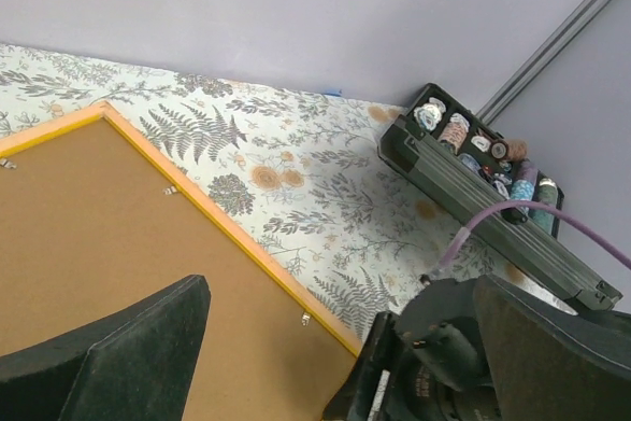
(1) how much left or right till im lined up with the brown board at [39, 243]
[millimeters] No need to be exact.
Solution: 291 millimetres to the left
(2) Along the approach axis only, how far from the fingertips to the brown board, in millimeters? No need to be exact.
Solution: 179 millimetres
